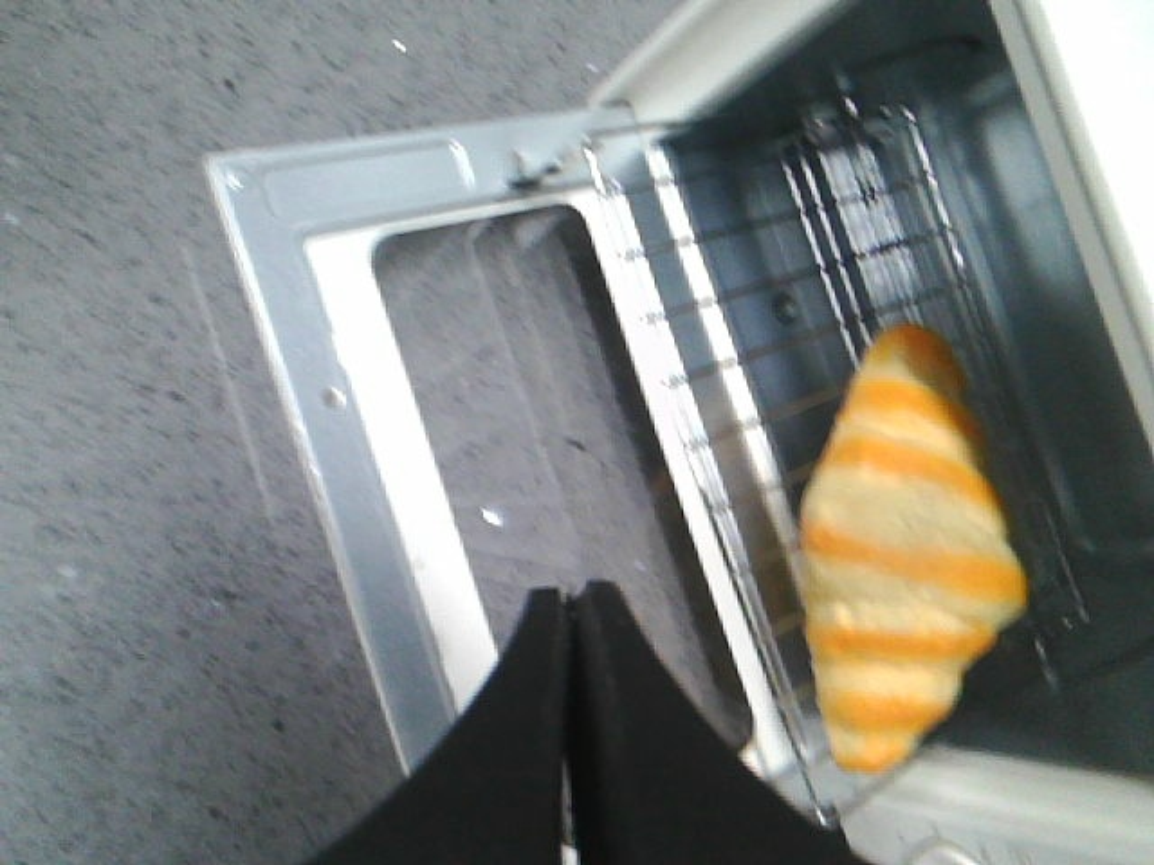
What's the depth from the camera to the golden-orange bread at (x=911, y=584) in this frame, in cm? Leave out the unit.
27.3

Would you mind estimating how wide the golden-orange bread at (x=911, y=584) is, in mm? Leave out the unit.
64

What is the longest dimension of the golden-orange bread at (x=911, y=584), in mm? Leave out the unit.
133

